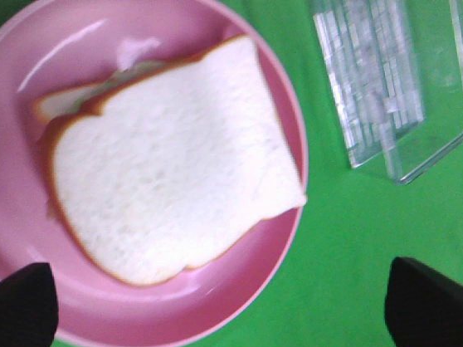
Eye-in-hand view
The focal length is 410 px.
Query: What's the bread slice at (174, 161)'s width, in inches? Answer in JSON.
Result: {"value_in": 5.4}
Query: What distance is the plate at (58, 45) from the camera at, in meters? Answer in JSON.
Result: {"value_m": 0.202}
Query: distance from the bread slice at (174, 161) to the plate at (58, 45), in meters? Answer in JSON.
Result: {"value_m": 0.080}
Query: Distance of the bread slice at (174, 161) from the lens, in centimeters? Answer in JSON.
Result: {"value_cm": 22.1}
